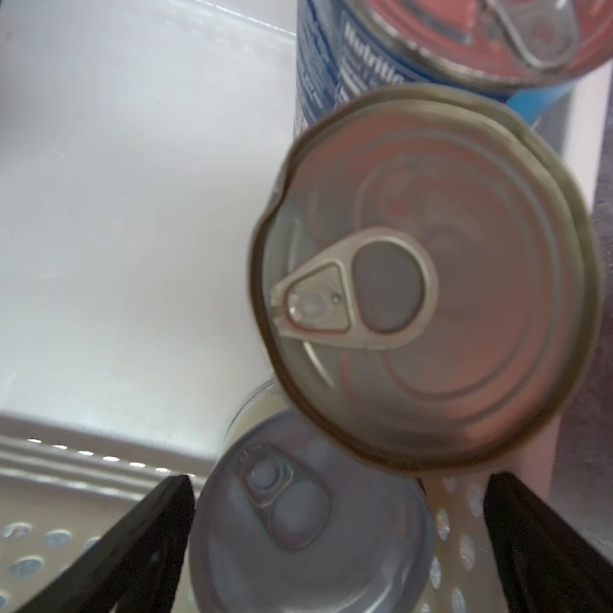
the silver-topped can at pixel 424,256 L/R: right
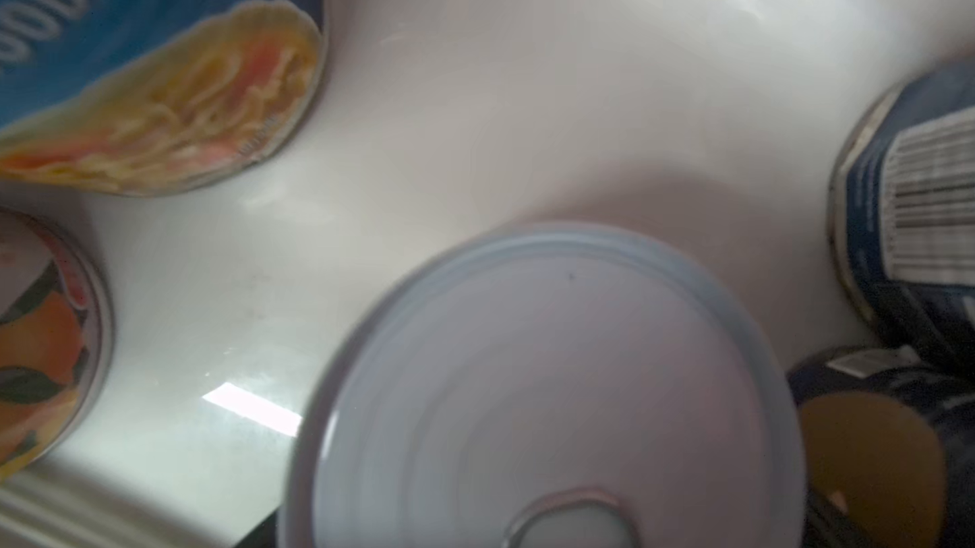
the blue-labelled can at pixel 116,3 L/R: left
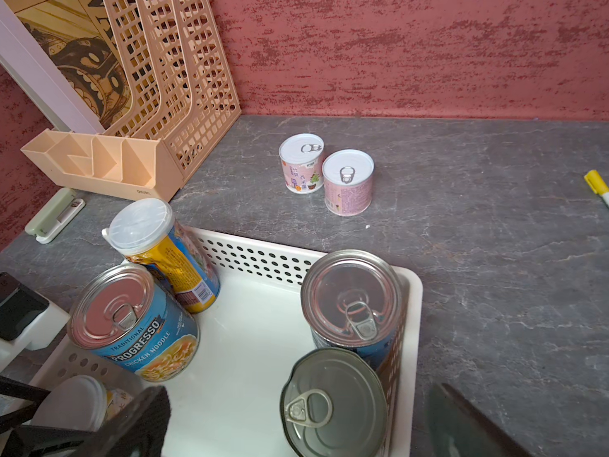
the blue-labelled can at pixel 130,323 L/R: left
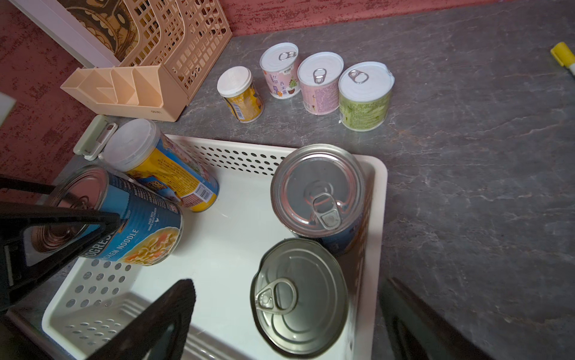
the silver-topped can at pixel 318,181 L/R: right
